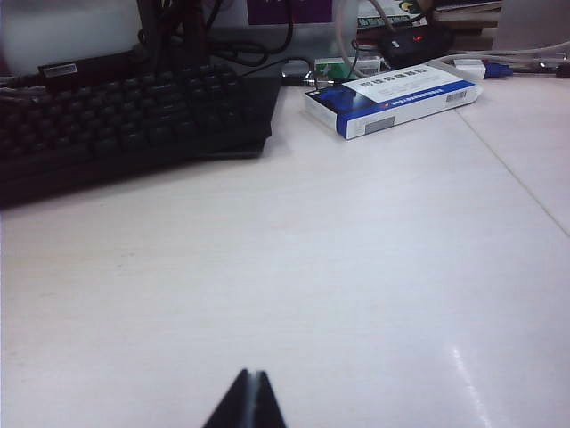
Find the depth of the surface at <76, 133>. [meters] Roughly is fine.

0.38 m or so.

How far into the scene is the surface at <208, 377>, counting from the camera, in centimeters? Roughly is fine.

23 cm or so.

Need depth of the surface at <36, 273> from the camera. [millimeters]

Looks like 298 mm.

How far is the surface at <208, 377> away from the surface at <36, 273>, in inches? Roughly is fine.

It comes to 6 in.

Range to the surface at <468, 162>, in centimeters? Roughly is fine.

Looks like 40 cm.

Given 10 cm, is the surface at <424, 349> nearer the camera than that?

Nope.

